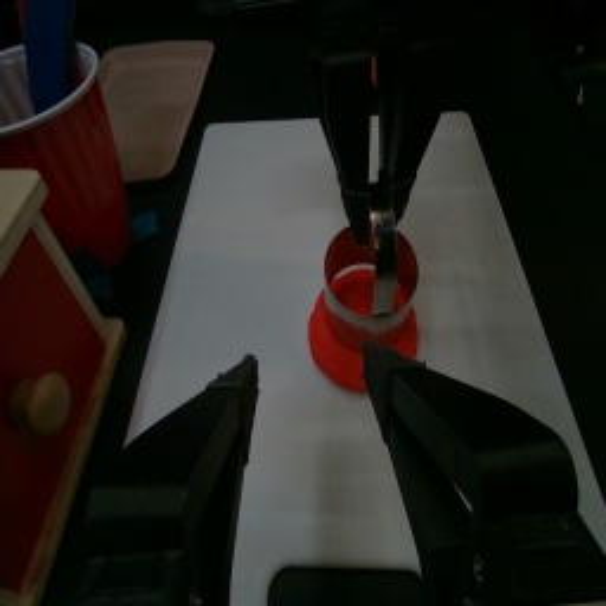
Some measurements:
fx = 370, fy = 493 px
Query: camera to the dough located at [339, 363] distance pls
In cm, please.
Result: 22.5 centimeters.
Query: How far from the camera would you say the point at [107, 209] is in cm?
Result: 26.9 centimeters or so.
Query: Tell me how far into the scene the point at [190, 209] sits, measured from the camera. In cm, please.
Result: The camera is 32.4 centimeters from the point at [190, 209].
Query: the point at [57, 465] further than 50 centimeters from cam
Result: No
Query: Looking at this photo, is the point at [493, 327] or the point at [24, 278] farther from where the picture was taken?
Result: Farther: the point at [493, 327]
Query: What's the distance from my viewpoint to the point at [185, 344] in cm?
Result: Somewhere near 25.7 centimeters.
Query: distance camera the point at [79, 316]
In cm, please.
Result: Around 22.4 centimeters.
